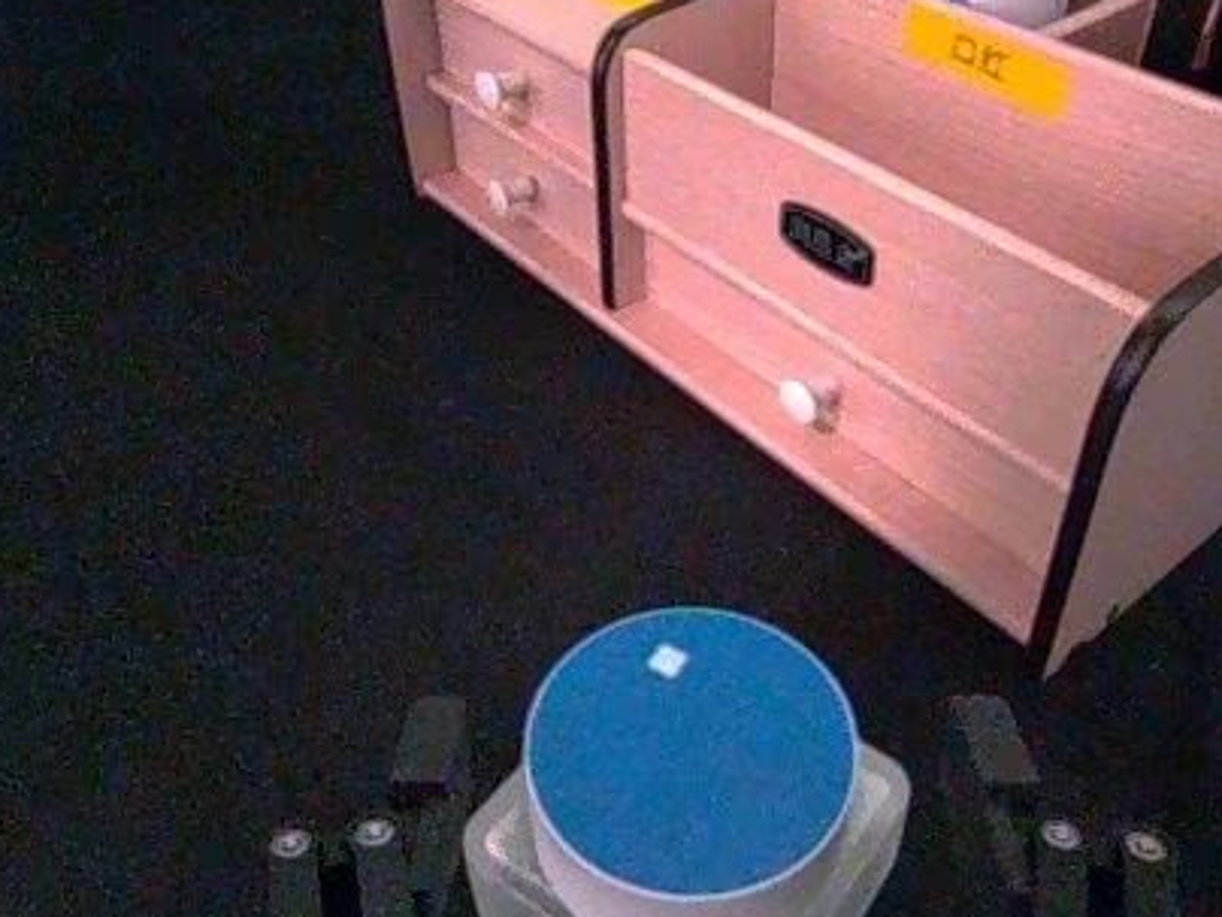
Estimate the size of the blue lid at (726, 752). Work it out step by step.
True size ≈ 5.2 cm
Edge pixels: (527, 752), (857, 752)
Apparent size = 857 - 527 = 330 px
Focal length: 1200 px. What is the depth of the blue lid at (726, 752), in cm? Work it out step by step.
Depth = focal length * true size / apparent size = 1200 * 5.2 / 330 = 18.9 cm
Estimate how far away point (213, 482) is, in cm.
32.0
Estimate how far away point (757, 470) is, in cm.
31.8
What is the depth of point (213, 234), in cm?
41.8
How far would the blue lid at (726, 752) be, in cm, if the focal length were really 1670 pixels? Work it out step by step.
Depth = focal length * true size / apparent size = 1670 * 5.2 / 330 = 26.3 cm
